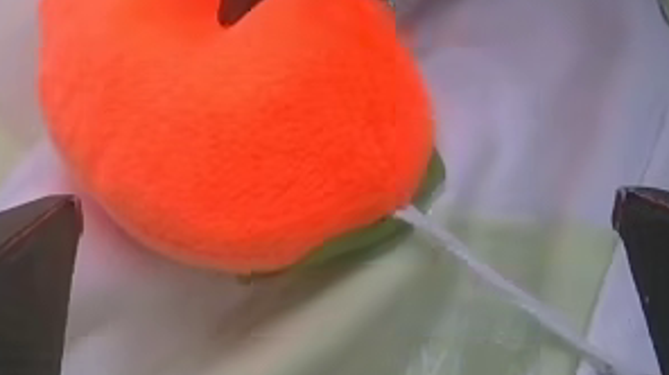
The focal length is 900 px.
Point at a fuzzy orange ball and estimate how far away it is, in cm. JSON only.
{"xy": [247, 143], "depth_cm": 15.6}
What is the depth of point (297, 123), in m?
0.16
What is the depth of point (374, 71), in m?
0.17
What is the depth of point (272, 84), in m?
0.16
